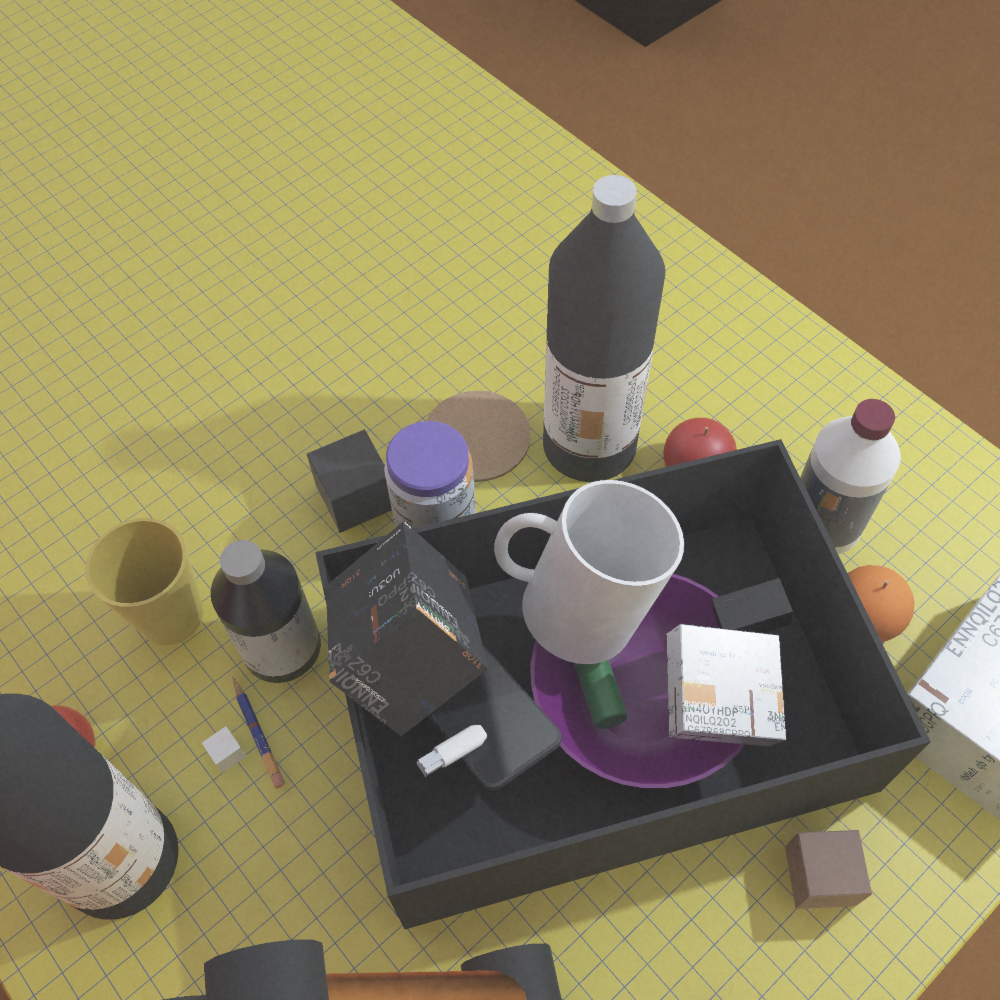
Question: Depth check: is the block at column 827, row 869 in front of the coaster at column 487, row 430 from the camera's point of view? (Y/N)
Answer: Y

Question: Can you tell how far the point at column 748, row 646 is from the camera?
Answer: 0.804m

Question: Roughly how far is the block at column 827, row 869 from the bottle at column 600, row 336 in the actual scene?
Answer: 0.419m

Question: depth of the bottle at column 600, row 336
Answer: 0.819m

Question: ok so the point at column 329, row 551 and the point at column 126, row 311, which one is further away from the camera in this shot
Answer: the point at column 126, row 311

